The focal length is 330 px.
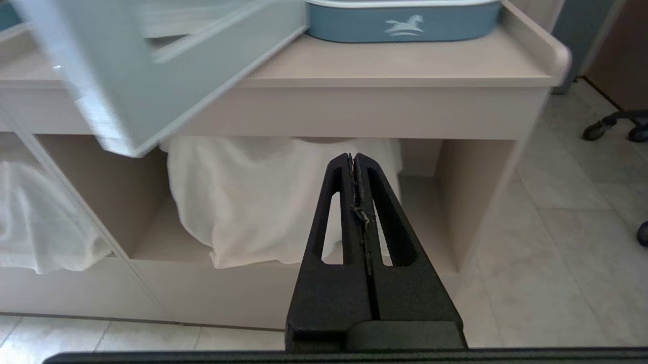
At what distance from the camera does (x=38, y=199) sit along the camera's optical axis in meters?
0.82

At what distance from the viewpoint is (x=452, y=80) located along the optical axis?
434 millimetres

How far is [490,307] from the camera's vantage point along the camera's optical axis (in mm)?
1127

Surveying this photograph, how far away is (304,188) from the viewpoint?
0.73 meters

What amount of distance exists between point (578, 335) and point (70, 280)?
160.2cm

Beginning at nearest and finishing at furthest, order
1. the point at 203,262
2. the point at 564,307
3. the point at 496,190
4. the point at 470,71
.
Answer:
the point at 470,71
the point at 496,190
the point at 203,262
the point at 564,307

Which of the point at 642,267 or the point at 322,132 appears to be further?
the point at 642,267

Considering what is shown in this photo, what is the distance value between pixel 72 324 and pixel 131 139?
1229 mm

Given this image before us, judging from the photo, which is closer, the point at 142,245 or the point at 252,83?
the point at 252,83

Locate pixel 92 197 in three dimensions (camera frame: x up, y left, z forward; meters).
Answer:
(-0.036, 0.513, 0.714)

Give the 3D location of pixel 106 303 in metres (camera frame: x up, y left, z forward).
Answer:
(-0.397, 0.706, 1.043)

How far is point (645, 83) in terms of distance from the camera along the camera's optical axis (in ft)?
5.79

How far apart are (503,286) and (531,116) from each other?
3.005 feet

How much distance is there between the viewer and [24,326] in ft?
3.73

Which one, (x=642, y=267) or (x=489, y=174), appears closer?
(x=489, y=174)

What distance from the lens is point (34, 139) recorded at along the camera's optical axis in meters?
0.58

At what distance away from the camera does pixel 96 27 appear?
0.24m

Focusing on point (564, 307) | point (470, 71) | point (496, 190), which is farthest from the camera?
point (564, 307)

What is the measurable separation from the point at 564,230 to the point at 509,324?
507 millimetres

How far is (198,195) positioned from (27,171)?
17.13 inches

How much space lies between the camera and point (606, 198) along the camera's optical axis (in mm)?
1406

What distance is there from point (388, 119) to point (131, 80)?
33.6cm

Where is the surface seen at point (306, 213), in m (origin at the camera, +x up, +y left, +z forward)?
(-0.074, 0.041, 0.753)
